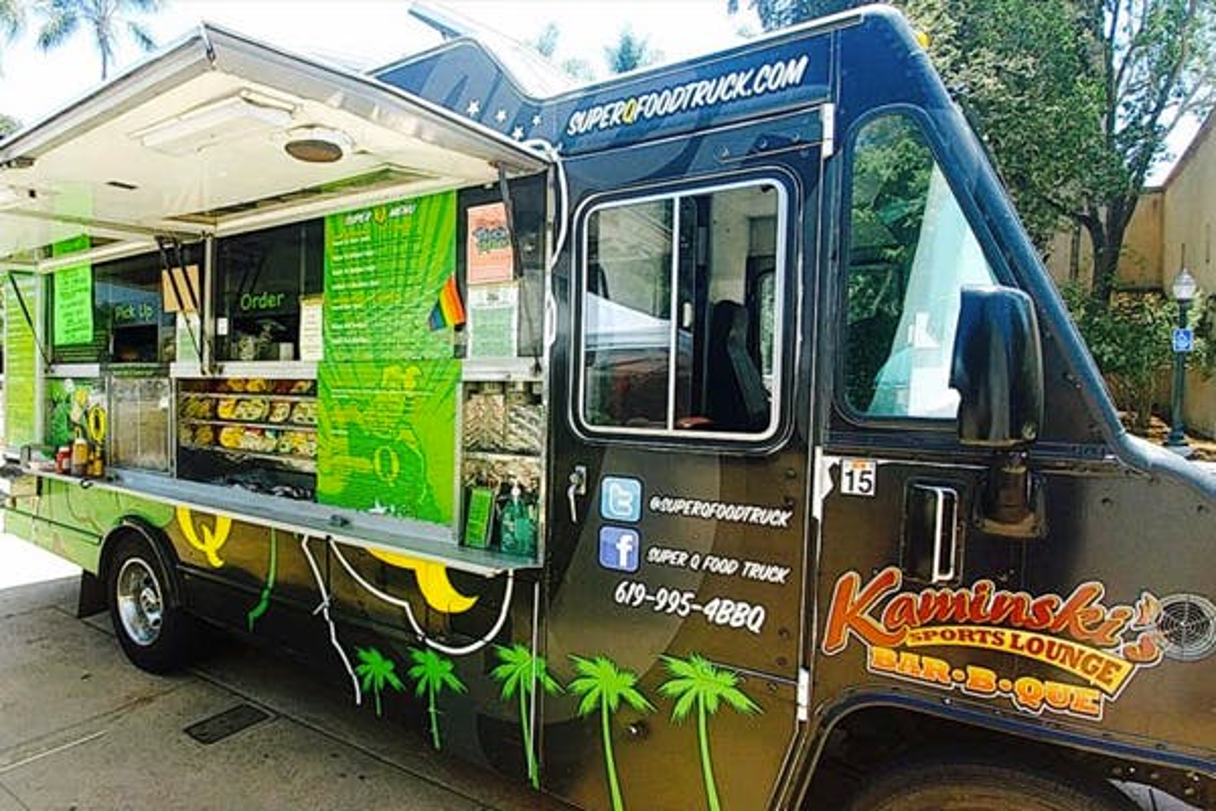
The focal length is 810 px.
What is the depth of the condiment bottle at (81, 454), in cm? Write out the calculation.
Endpoints: (81, 436), (78, 475)
Actual size ≈ 25.1 cm
Size in pixels = √((81 - 78)² + (475 - 436)²) = 39 px
Distance = focal length × actual size / size in pixels = 810 × 25.1 / 39 = 521.3 cm
